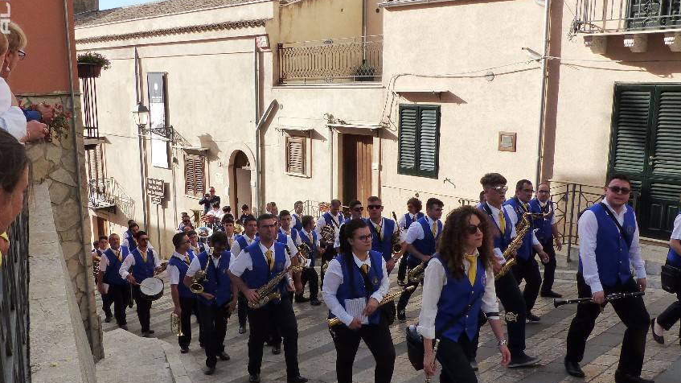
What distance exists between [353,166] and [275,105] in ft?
10.7

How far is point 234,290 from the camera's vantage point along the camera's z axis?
7835 millimetres

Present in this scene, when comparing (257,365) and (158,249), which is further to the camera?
(158,249)

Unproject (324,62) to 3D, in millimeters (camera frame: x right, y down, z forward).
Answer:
(-457, -3626, 17348)

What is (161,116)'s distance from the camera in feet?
73.6

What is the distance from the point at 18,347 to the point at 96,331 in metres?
5.73

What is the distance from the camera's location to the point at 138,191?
2437 centimetres

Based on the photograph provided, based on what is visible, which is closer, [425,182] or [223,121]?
[425,182]

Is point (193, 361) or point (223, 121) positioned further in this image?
point (223, 121)

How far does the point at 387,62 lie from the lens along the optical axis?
50.5 feet

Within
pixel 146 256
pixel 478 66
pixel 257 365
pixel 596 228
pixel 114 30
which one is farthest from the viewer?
pixel 114 30

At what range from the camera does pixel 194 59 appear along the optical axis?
67.4 feet

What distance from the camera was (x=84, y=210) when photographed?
8.00 metres

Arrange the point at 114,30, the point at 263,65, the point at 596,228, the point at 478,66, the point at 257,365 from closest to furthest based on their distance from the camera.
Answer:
the point at 596,228 < the point at 257,365 < the point at 478,66 < the point at 263,65 < the point at 114,30

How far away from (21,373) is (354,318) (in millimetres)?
3403

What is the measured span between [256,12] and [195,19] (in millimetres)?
3067

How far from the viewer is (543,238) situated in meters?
9.17

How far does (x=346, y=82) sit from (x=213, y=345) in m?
10.5

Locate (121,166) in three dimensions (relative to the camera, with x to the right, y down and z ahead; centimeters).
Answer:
(-912, -102, 2530)

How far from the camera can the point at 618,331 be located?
24.4ft

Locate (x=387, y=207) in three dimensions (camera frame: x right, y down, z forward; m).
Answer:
(1.19, 0.40, 15.60)

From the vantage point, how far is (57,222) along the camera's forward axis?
25.5 ft

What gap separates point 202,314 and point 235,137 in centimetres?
1210
